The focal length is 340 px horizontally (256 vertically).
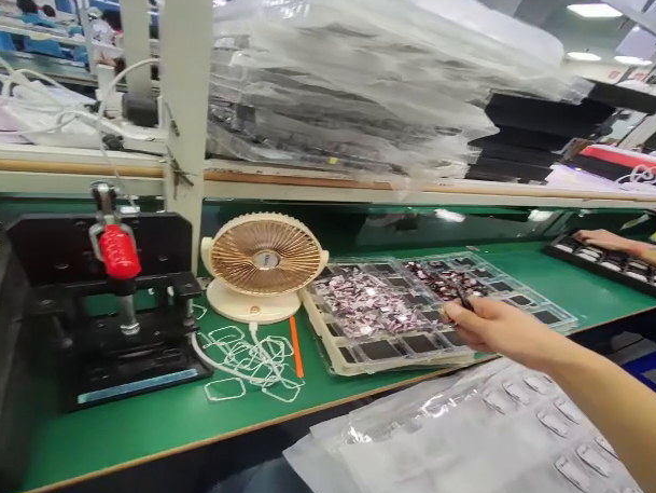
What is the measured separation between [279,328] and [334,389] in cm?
14.4

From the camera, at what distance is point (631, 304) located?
915 mm

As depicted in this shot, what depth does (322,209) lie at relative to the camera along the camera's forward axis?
1257mm

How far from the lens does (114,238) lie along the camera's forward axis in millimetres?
231

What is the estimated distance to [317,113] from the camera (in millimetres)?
436

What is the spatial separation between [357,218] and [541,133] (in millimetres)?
684

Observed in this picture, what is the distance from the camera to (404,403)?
0.45m

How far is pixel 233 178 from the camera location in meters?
0.50

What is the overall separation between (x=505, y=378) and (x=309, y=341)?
0.32 metres

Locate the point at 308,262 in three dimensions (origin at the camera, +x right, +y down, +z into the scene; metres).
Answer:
(-0.028, 0.031, 0.474)

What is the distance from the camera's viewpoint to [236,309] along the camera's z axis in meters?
0.51

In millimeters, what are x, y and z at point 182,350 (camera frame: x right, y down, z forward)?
(-183, 171, 397)

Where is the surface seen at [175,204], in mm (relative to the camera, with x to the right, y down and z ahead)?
(-189, -67, 420)

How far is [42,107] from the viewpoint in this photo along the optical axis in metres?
0.44

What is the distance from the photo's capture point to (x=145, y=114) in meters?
0.44

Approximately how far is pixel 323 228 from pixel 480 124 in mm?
806

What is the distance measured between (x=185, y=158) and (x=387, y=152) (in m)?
0.27
